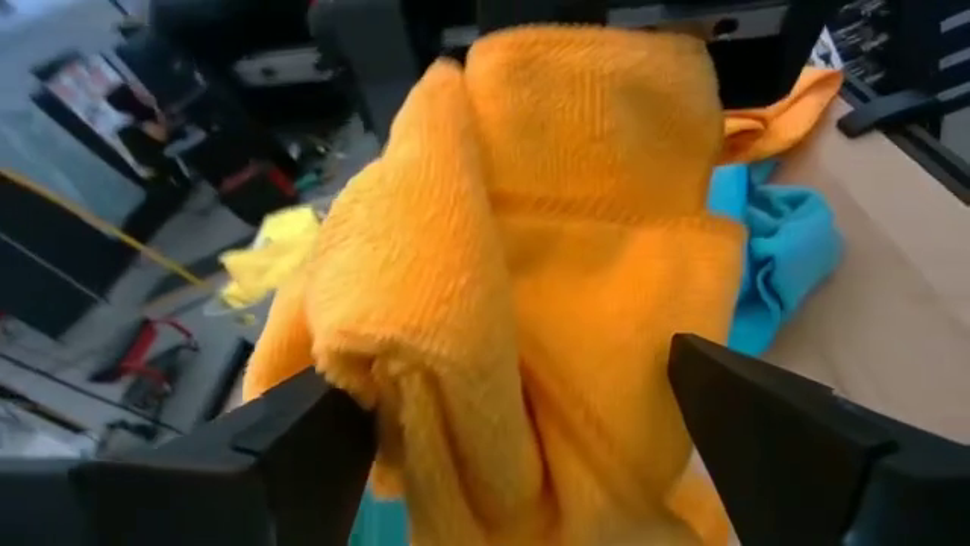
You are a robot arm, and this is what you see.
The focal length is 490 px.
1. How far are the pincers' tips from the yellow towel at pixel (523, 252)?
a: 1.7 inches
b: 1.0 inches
b
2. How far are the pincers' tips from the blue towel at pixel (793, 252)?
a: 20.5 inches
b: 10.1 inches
b
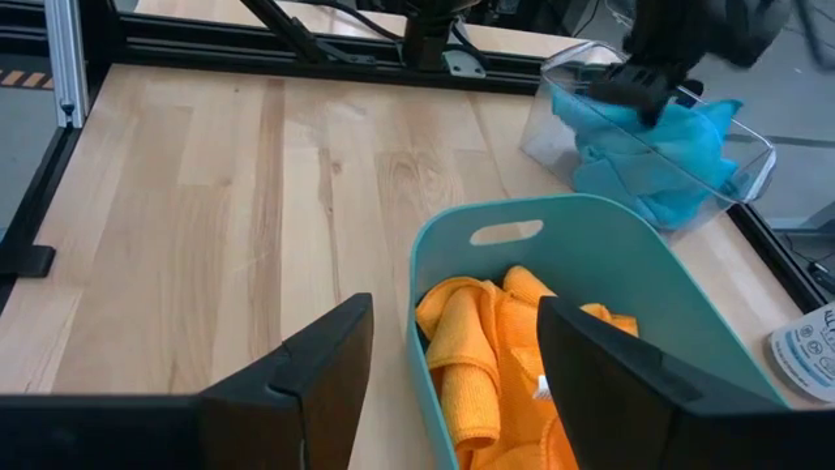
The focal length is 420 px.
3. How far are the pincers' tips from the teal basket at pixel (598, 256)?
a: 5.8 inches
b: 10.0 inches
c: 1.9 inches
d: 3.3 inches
b
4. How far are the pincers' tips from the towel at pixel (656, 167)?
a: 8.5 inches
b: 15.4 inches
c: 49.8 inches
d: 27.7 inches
b
